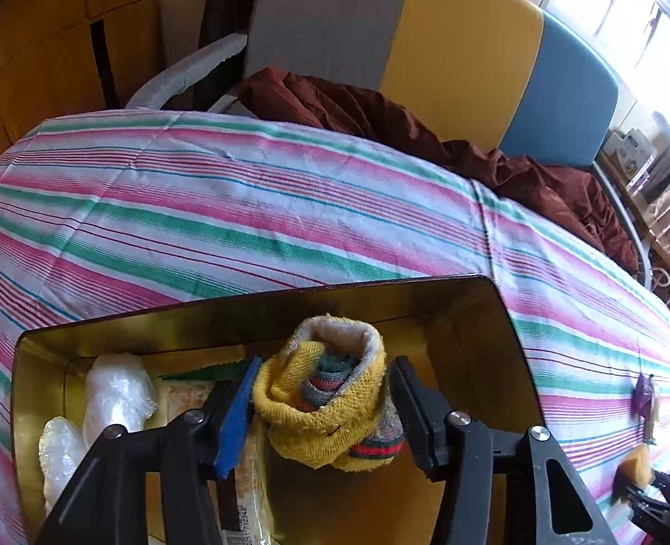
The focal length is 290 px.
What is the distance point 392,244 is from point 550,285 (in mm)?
177

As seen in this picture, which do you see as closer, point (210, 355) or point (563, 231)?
point (210, 355)

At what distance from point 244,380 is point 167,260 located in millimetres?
125

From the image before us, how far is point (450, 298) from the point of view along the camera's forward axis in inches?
6.03

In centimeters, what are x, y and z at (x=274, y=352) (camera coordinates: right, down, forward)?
(-3.4, 4.5, 15.4)

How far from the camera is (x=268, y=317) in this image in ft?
0.434

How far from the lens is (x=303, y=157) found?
245 mm

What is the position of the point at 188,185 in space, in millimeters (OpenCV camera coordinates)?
(-122, -75, 210)

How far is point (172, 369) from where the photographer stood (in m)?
0.136

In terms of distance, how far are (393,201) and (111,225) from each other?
237 millimetres

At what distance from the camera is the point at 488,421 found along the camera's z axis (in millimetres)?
141

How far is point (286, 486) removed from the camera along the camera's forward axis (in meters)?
0.117

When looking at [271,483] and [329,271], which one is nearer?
[271,483]

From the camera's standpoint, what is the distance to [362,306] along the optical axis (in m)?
0.145

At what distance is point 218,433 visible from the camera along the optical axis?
0.065m

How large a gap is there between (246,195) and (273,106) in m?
0.161
